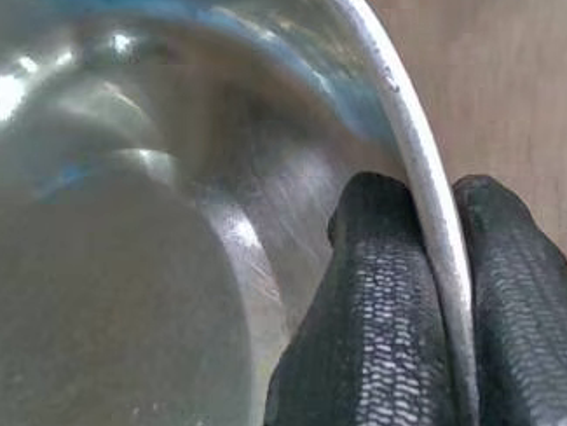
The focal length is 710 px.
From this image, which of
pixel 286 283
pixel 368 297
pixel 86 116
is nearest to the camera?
pixel 368 297

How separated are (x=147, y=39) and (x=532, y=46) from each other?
3.14 inches

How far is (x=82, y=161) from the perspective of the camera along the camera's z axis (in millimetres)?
167

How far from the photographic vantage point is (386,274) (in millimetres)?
71

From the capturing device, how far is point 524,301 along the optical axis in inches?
2.62

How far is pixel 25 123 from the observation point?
0.576 ft

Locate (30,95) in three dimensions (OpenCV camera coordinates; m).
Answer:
(-0.060, -0.028, 0.174)

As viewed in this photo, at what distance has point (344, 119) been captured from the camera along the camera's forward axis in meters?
0.122

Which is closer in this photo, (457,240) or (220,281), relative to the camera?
(457,240)

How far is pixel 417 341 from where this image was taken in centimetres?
6.4

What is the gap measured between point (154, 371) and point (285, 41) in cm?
6.6

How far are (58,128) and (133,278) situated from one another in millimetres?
46

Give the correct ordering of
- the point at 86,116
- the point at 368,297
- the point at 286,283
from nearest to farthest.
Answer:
the point at 368,297
the point at 286,283
the point at 86,116

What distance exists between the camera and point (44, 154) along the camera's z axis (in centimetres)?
17.3

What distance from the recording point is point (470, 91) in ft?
0.430

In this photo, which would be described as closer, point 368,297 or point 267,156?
point 368,297

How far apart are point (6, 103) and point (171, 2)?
59 mm

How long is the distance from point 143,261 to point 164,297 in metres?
0.010

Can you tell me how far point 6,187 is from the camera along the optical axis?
0.584 feet

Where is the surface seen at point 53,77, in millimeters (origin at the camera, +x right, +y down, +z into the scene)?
(-54, -32, 171)

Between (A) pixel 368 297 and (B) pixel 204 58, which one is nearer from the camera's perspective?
(A) pixel 368 297

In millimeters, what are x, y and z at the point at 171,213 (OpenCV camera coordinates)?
(-22, 0, 148)

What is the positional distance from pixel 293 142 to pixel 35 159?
7.5cm
